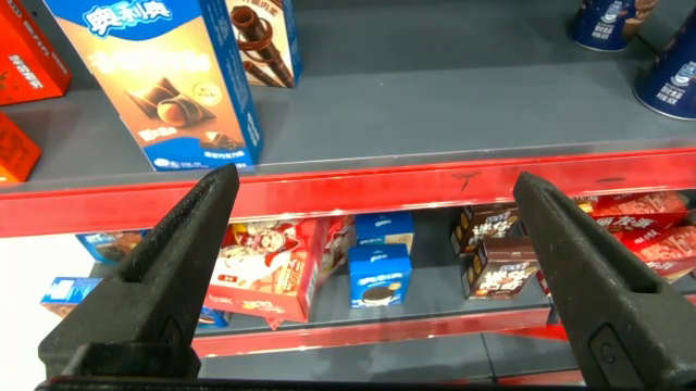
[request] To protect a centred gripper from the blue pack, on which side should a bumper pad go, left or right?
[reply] left
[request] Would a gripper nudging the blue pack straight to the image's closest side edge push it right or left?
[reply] left
